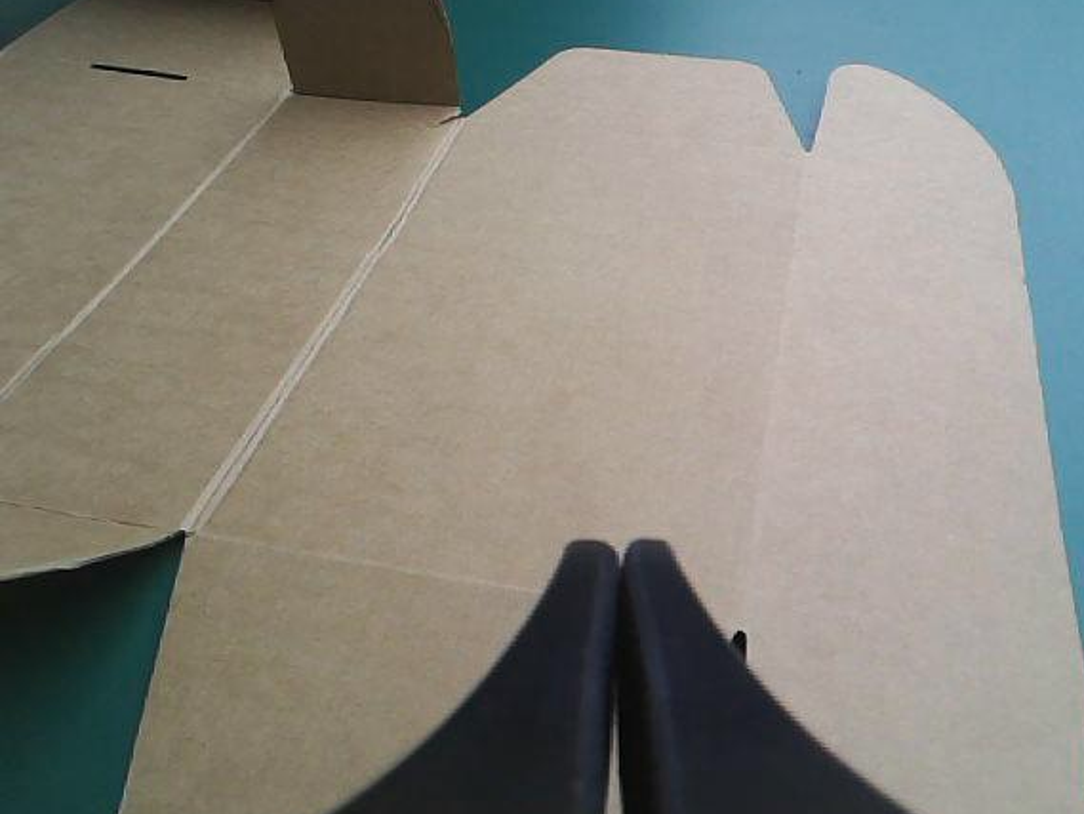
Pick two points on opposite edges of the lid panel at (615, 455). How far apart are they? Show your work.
True size ≈ 28.4 cm
Endpoints: (256, 455), (1048, 455)
Size in pixels = 1048 − 256 = 792 px
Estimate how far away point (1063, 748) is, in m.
0.267
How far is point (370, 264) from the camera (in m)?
0.416
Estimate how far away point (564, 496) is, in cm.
32.6
